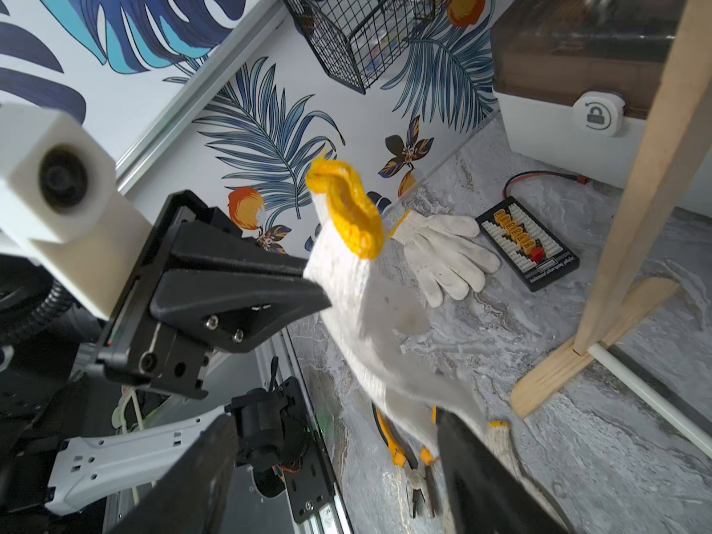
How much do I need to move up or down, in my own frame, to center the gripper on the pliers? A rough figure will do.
Down by 31 cm.
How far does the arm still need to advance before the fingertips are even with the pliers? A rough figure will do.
About 17 cm.
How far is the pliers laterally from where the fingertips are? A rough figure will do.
Right by 10 cm.
